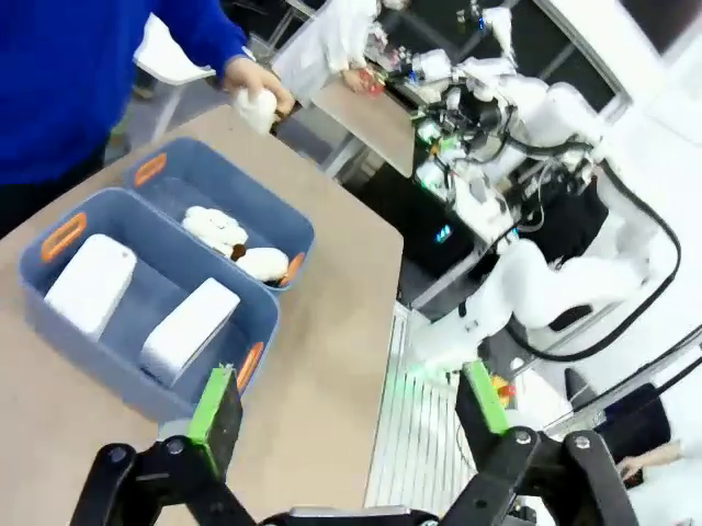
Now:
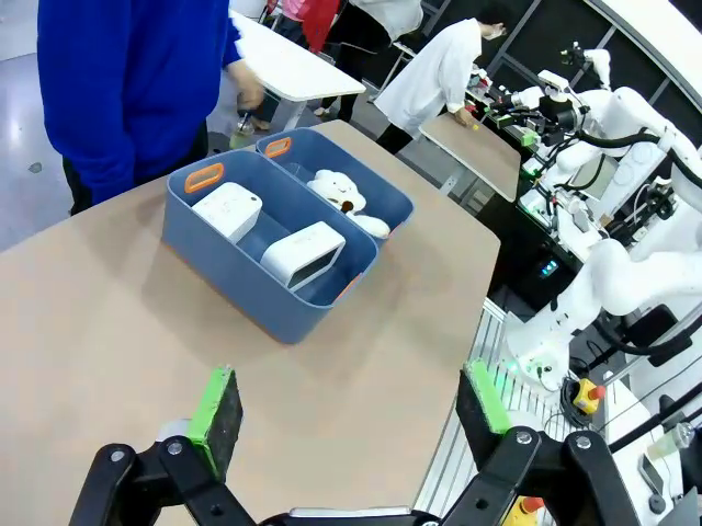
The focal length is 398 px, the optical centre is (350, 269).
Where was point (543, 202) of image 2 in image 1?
[441, 175]
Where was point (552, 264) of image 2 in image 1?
[446, 230]
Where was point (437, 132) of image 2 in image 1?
[329, 99]
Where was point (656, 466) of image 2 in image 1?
hidden
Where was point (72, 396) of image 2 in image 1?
out of view
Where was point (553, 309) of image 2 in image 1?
[461, 314]
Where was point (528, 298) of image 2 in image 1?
[421, 262]
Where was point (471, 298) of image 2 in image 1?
[378, 321]
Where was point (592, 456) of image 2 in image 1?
on the gripper
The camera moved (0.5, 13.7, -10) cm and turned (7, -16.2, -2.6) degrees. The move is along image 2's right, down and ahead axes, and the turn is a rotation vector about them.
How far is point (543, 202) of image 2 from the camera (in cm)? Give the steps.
Same point in image 1: (441, 175)
Lens distortion: too large to triangulate
Estimated depth ≈ 184.7 cm
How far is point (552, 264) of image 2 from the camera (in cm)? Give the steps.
Same point in image 1: (446, 230)
Lens distortion: too large to triangulate
Estimated depth ≈ 276.7 cm
